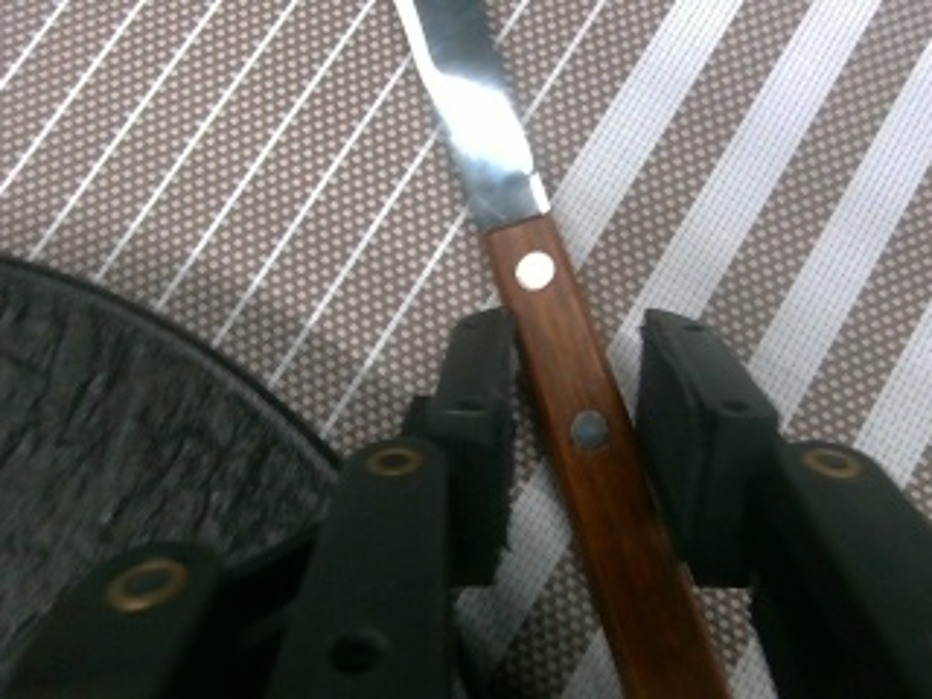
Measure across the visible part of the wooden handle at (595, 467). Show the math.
Actual size ≈ 1.2 cm
Edges: (559, 480), (639, 452)
Apparent size = sqrt((639 - 559)^2 + (480 - 452)^2) = 85 px
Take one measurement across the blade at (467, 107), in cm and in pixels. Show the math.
Actual size ≈ 1.1 cm
Edges: (442, 116), (508, 94)
Apparent size = sqrt((508 - 442)^2 + (116 - 94)^2) = 70 px
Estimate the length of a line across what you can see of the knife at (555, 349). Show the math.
Actual size ≈ 1.2 cm
Edges: (524, 361), (598, 334)
Apparent size = sqrt((598 - 524)^2 + (361 - 334)^2) = 79 px
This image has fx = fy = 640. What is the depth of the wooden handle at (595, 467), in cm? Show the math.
Distance from the camera = focal length * actual size / apparent size = 640 * 1.2 / 85 = 9.0 cm
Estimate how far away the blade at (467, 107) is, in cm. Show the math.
Distance from the camera = focal length * actual size / apparent size = 640 * 1.1 / 70 = 10.1 cm
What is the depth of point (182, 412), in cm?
8.7
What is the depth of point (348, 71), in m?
0.118
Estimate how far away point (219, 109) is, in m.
0.117
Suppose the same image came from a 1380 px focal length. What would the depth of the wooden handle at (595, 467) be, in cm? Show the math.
Distance from the camera = focal length * actual size / apparent size = 1380 * 1.2 / 85 = 19.5 cm
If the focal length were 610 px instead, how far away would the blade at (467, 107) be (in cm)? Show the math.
Distance from the camera = focal length * actual size / apparent size = 610 * 1.1 / 70 = 9.6 cm
